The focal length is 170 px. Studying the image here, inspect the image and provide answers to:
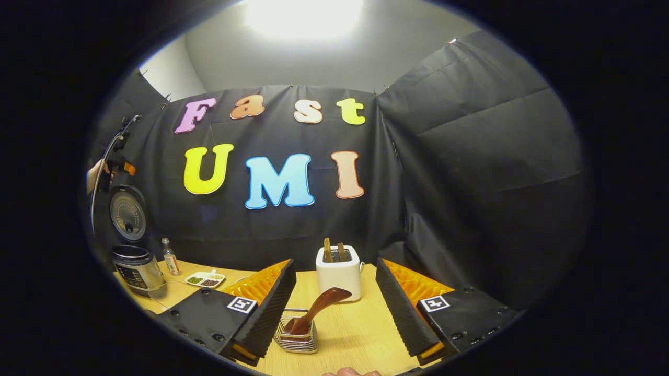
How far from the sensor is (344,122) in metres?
1.03

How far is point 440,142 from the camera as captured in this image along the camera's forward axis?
26.18 inches

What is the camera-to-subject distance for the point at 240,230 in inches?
28.52

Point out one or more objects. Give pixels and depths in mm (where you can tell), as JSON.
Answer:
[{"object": "rice cooker", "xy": [135, 269]}, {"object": "divided dish", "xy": [205, 279]}, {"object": "white toaster", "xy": [339, 272], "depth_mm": 393}, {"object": "dark wooden spoon", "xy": [320, 306], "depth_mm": 207}, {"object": "small bottle", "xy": [168, 255]}, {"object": "wire chopstick holder", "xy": [297, 339]}]

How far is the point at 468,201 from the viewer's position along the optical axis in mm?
542

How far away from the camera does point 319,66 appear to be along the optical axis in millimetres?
1114

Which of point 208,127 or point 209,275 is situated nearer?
point 209,275

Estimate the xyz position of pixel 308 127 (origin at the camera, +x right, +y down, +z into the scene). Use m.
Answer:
(-0.173, -0.451, 0.951)

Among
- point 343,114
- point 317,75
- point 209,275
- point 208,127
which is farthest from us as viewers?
point 317,75

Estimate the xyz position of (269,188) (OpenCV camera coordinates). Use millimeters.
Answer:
(-339, -20, 804)

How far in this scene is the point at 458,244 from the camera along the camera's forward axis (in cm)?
56.8

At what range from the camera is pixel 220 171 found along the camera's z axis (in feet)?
2.41

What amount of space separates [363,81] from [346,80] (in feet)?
0.54

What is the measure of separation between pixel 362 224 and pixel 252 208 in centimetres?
60.4

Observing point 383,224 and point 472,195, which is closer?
point 472,195

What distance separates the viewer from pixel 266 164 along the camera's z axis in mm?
825

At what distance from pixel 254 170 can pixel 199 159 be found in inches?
14.67

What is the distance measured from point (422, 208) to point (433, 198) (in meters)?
0.10
